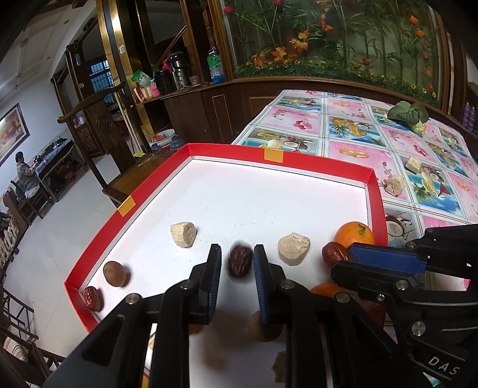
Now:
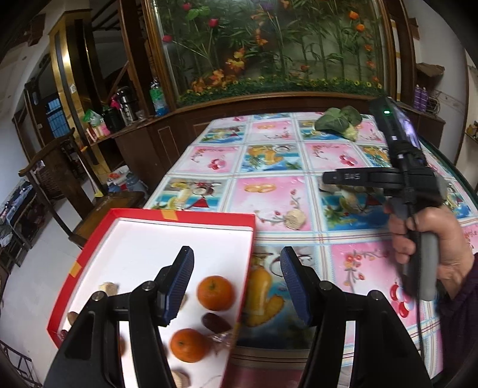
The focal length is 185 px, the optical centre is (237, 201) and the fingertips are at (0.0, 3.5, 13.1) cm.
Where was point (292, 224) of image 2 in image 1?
[394, 189]
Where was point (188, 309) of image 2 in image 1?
[309, 262]
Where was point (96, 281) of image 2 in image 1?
[158, 222]
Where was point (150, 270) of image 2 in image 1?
[247, 213]
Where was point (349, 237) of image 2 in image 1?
[434, 213]
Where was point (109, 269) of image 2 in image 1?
[179, 208]
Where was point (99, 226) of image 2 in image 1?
[162, 164]
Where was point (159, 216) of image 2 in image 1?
[259, 156]
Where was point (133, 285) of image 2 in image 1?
[221, 230]
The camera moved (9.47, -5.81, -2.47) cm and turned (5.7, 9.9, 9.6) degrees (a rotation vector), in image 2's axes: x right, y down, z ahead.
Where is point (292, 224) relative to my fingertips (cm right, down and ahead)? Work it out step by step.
Match in image 1: (394, 189)
Lens distortion: too large to triangulate
Depth: about 23.5 cm
Right of the camera: about 7.3 cm
Down from the camera: about 3.0 cm
From the fingertips = (right, down, depth) - fingertips = (7.3, 3.0, 23.5) - (0.0, 3.5, 13.1) = (7.3, -0.5, 10.4) cm
Would the fingertips close on that exact spot? no
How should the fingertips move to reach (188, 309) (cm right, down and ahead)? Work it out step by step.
Match in image 1: (309, 262)
Lens distortion: too large to triangulate
Depth: about 16.4 cm
Right of the camera: about -5.1 cm
Down from the camera: about 11.2 cm
From the fingertips = (right, down, depth) - fingertips = (-5.1, 11.2, 16.4) - (0.0, 3.5, 13.1) = (-5.1, 7.7, 3.3) cm
Would the fingertips close on that exact spot? no
